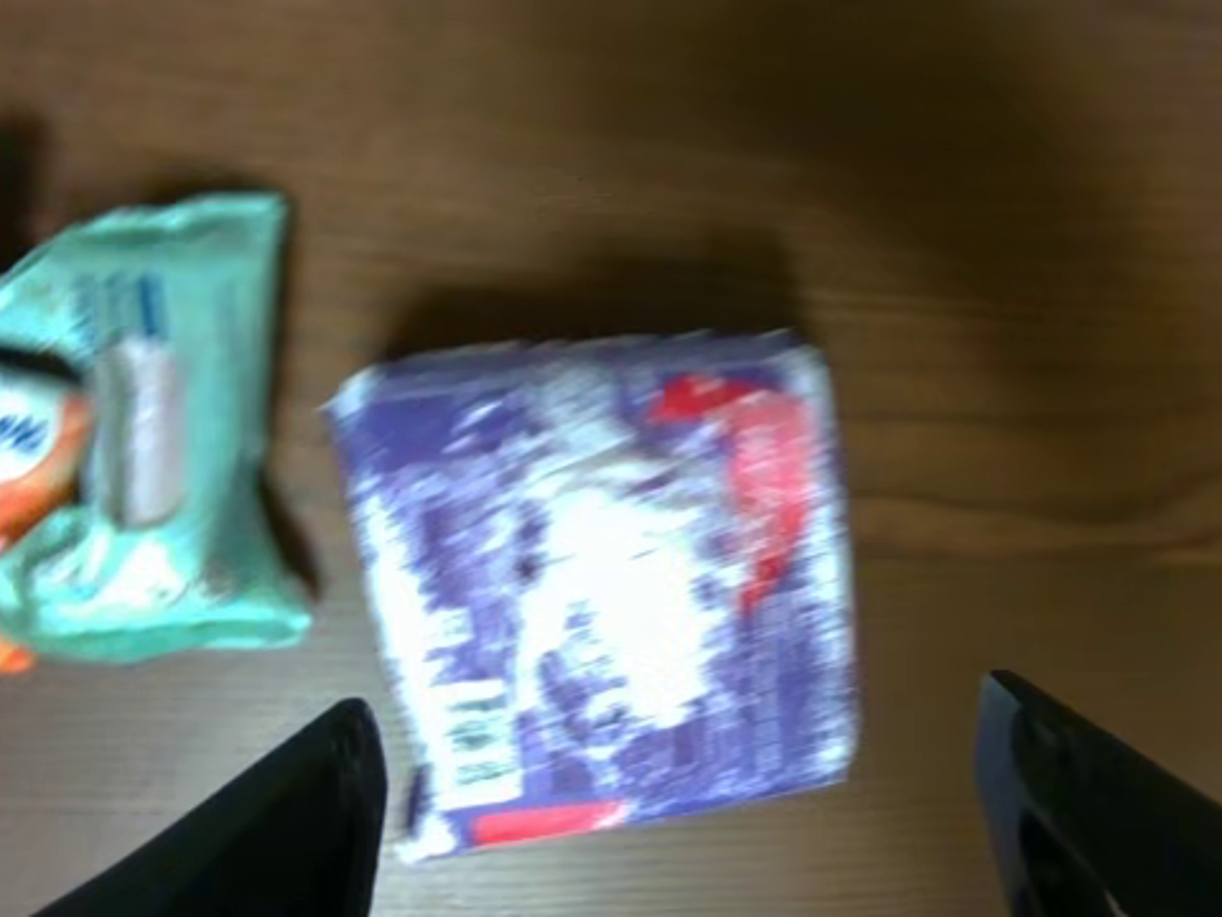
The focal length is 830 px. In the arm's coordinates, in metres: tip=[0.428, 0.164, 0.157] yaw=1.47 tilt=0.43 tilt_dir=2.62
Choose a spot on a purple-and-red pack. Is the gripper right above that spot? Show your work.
Purple-and-red pack: at (594, 485)
Spot straight below the gripper: (578, 582)
Offset right in the picture ≈ 0.004 m
Offset up in the picture ≈ 0.023 m
Picture right, in the arm's axes = (cos(yaw), sin(yaw)) = (cos(1.47), sin(1.47)) = (0.101, 0.995)
Picture up, in the arm's axes = (-sin(yaw), cos(yaw)) = (-0.995, 0.101)
Move = offset right × picture right + offset up × picture up = 0.004 × (0.101, 0.995) + 0.023 × (-0.995, 0.101) = (-0.022, 0.006) m
New position = tip + move = (0.428, 0.164) + (-0.022, 0.006) = (0.406, 0.170) m
Length of the move = √((-0.022)² + 0.006²) = 0.023 m
Lined up (within 0.02 m)? 0.023 ≥ 0.02, so no
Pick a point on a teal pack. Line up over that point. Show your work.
Teal pack: at (146, 574)
Spot straight below the gripper: (578, 582)
Offset right in the picture ≈ -0.102 m
Offset up in the picture ≈ 0.002 m
Picture right, in the arm's axes = (cos(yaw), sin(yaw)) = (cos(1.47), sin(1.47)) = (0.101, 0.995)
Picture up, in the arm's axes = (-sin(yaw), cos(yaw)) = (-0.995, 0.101)
Move = offset right × picture right + offset up × picture up = -0.102 × (0.101, 0.995) + 0.002 × (-0.995, 0.101) = (-0.012, -0.101) m
New position = tip + move = (0.428, 0.164) + (-0.012, -0.101) = (0.416, 0.063) m
Length of the move = √((-0.012)² + (-0.101)²) = 0.102 m
Lined up before moving (within 0.02 m)? 0.102 ≥ 0.02, so no
